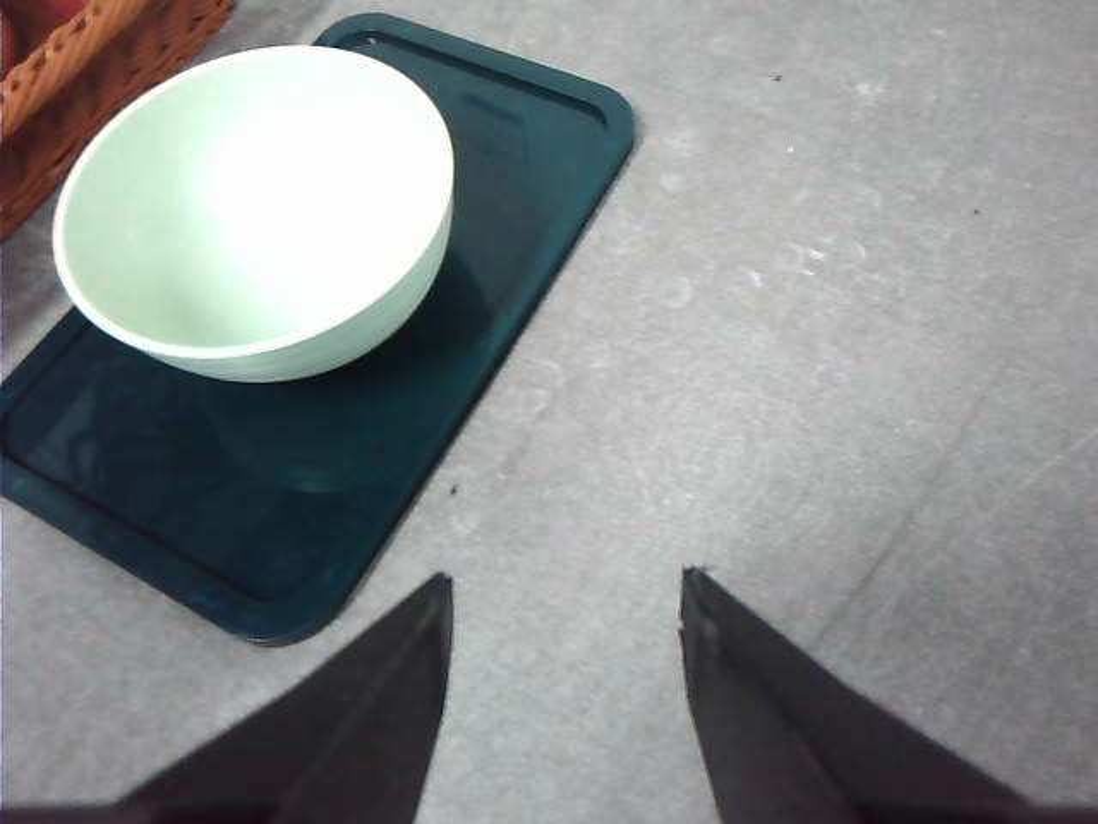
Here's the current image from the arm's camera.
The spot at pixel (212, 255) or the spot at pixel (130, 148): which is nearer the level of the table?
It's the spot at pixel (212, 255).

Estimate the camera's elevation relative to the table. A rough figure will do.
It's 26 cm up.

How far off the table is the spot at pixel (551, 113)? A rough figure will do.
Its height is 0 cm.

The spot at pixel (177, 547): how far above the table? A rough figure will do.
It's 0 cm up.

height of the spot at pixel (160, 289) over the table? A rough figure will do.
It's 3 cm up.

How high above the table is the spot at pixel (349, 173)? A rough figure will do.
Its height is 3 cm.

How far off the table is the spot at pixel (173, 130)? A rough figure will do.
It's 6 cm up.

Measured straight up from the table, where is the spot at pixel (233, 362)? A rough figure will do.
It's 6 cm up.

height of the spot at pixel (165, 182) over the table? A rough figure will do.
Its height is 5 cm.

